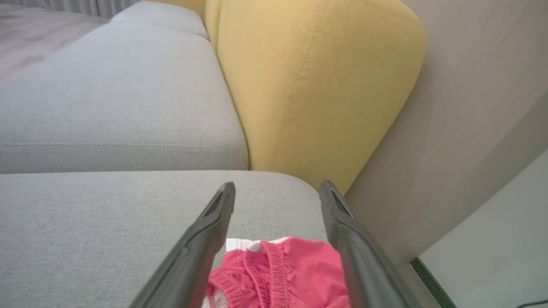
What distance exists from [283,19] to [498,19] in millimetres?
369

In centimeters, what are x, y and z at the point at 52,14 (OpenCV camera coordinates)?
(-244.2, -172.5, 210.9)

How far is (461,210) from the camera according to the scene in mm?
509

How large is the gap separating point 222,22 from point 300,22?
0.908 m

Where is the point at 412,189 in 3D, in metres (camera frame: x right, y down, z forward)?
(0.321, 0.043, 0.486)

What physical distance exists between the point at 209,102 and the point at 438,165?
1.859ft

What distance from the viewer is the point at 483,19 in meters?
0.344

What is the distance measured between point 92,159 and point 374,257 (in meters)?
0.487

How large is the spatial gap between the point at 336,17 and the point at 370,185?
1.377 feet

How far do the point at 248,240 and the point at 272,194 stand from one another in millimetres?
117

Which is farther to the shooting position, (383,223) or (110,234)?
(383,223)

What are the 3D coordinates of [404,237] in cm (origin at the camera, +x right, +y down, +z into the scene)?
(32.9, 16.7, 52.7)

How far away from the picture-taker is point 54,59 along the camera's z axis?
544 mm

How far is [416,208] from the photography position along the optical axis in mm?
481

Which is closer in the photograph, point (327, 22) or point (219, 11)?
point (327, 22)

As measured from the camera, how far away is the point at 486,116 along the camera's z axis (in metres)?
0.357

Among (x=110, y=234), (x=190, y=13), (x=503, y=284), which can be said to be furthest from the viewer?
(x=190, y=13)

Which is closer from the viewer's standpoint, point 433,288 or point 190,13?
point 433,288

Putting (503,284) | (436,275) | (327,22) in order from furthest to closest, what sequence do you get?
(436,275), (503,284), (327,22)

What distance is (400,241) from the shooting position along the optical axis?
21.28 inches

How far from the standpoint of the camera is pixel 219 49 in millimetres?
1059

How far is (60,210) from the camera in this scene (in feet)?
0.750

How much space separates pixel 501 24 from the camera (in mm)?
323
